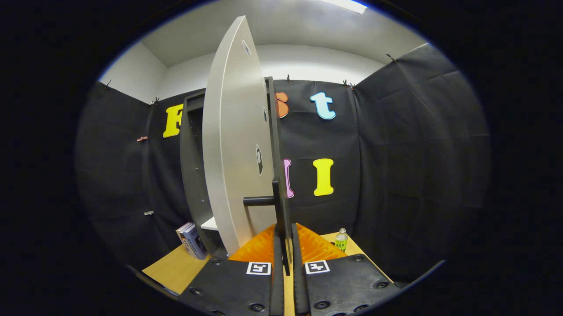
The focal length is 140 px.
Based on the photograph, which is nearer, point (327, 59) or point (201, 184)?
point (201, 184)

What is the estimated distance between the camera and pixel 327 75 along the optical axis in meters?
0.974

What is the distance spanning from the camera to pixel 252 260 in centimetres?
7.3

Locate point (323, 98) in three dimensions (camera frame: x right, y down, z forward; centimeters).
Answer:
(29.1, -56.4, 95.6)

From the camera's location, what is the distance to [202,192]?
504 mm

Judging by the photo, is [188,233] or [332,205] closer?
[188,233]

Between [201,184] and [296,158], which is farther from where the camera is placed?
[296,158]

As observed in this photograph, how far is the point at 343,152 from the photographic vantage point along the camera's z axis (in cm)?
97.5

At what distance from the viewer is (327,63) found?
983 millimetres

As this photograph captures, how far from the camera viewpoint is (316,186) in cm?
96.2

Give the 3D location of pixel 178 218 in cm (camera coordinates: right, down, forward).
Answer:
(-73.9, 44.3, 73.9)

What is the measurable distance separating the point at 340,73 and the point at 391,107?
0.615 m

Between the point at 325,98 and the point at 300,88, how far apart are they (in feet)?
0.687

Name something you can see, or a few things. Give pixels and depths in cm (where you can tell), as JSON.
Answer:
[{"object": "wooden table", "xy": [171, 267]}, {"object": "cabinet door", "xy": [235, 145]}, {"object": "small bottle", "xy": [341, 239], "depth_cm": 60.0}, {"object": "pale shelf", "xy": [210, 224], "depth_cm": 46.1}, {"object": "dark bar handle", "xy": [259, 201]}, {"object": "shoe cabinet", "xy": [193, 162], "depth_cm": 46.9}]

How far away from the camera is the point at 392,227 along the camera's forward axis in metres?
0.710

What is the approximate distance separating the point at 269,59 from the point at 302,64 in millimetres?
296

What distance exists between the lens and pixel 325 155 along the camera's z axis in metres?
0.964

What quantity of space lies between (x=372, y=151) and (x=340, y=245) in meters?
0.778
